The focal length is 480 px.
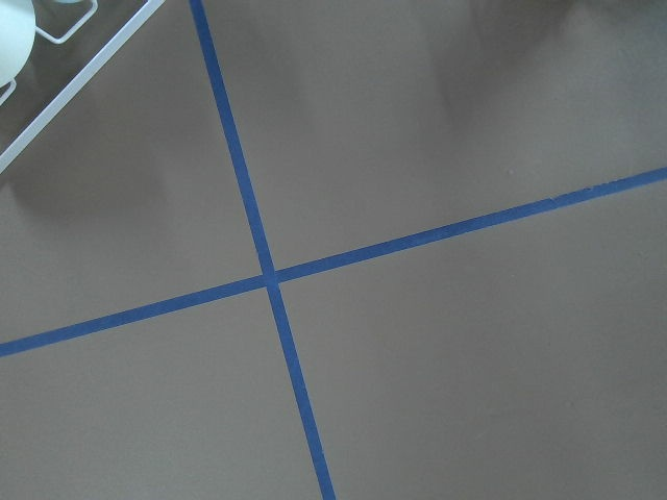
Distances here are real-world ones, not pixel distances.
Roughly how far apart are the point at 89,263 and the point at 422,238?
0.262 metres

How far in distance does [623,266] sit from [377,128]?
0.227 meters

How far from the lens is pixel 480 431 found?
1.273 ft

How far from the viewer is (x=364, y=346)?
1.262ft

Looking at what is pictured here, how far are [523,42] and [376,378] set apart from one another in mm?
293

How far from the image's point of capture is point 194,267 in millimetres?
380

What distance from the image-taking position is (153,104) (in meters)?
0.378

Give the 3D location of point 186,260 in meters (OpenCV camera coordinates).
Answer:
(-0.116, 0.006, 0.380)

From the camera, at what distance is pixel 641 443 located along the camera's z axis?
1.286 ft

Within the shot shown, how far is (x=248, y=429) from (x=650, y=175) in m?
0.381

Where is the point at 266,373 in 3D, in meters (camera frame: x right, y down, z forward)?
(-0.053, 0.095, 0.382)

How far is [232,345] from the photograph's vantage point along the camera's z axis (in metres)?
0.381

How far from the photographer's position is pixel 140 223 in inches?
14.90

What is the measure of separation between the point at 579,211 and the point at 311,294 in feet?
0.739

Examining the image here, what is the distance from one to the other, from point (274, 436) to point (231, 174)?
0.210 m

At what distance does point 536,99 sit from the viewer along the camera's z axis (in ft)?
1.270

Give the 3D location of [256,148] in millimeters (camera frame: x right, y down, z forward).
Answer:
(-61, -82, 381)

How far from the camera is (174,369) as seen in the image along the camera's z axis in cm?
38.0
